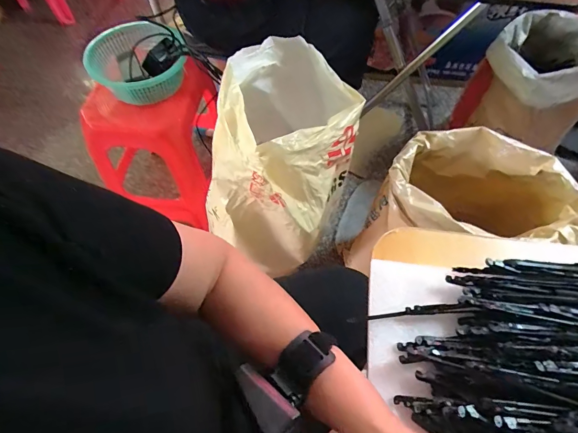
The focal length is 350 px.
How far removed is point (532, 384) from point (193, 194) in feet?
3.02

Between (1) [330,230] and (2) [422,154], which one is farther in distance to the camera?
(1) [330,230]

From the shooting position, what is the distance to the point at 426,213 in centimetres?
68.7

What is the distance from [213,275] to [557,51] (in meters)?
1.39

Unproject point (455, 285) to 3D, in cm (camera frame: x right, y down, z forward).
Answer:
(17.5, 7.3, 37.1)

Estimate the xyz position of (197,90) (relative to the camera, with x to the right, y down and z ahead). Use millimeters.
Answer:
(-261, -362, 1008)

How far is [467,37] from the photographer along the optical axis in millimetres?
1391

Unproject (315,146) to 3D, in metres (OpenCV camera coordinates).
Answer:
(0.050, -0.134, 0.672)

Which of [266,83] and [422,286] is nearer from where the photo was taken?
[422,286]

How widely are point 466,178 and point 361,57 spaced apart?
501mm

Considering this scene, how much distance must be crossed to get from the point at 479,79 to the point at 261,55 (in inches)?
30.26

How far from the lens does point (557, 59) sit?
3.875 ft

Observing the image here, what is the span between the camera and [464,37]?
1.39 meters

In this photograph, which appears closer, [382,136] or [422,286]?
[422,286]

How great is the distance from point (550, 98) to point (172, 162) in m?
1.05

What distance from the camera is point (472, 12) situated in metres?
0.83

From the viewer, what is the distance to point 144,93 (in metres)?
0.87

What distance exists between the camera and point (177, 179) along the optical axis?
102.0cm

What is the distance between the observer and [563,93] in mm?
942

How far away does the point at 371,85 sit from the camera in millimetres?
1626

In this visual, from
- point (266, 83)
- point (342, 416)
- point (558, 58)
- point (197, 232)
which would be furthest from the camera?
point (558, 58)

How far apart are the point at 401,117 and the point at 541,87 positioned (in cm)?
54.7

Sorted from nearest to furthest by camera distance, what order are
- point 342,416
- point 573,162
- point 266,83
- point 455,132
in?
1. point 342,416
2. point 455,132
3. point 266,83
4. point 573,162
